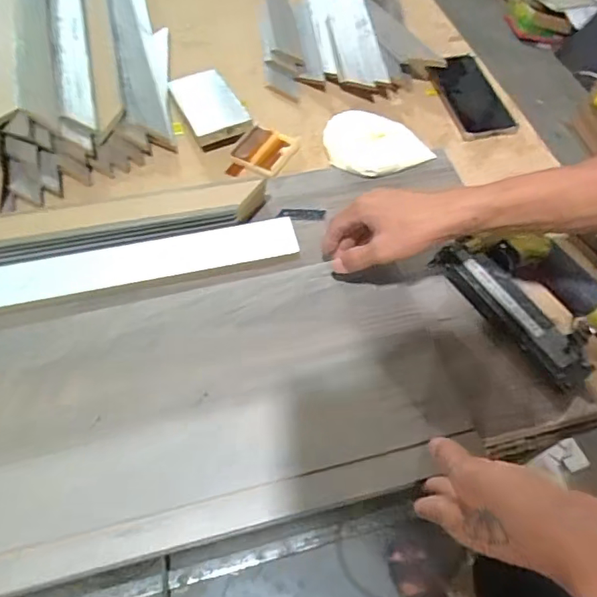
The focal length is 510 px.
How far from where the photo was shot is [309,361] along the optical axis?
483 mm

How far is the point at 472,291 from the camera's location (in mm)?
514

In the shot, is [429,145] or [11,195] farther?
[429,145]

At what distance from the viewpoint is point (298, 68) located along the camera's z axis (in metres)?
0.746

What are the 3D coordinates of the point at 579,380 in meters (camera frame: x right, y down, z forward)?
(0.256, 0.075, 0.475)

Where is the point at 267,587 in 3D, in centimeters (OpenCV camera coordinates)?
(-7.1, 64.5, 115.4)

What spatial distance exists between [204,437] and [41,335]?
0.196 m

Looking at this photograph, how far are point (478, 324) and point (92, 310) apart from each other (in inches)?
15.43

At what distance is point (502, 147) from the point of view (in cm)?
67.5

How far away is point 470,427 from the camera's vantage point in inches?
17.74

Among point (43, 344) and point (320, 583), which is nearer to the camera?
point (43, 344)

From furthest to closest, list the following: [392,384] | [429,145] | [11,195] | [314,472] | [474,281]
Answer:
[429,145], [11,195], [474,281], [392,384], [314,472]

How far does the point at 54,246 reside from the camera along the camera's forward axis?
1.710ft

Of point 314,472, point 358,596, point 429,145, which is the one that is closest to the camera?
point 314,472

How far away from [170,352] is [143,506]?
13.9cm

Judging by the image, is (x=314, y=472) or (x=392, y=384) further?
(x=392, y=384)

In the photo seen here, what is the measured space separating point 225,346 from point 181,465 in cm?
11.7

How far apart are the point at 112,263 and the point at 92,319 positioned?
2.76 inches

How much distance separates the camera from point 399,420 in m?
0.451

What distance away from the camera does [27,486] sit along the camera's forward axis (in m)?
0.411

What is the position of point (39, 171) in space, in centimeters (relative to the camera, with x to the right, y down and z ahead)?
(-32.4, -15.9, 61.8)

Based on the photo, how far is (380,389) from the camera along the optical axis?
46.7cm

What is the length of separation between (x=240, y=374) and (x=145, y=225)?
192mm
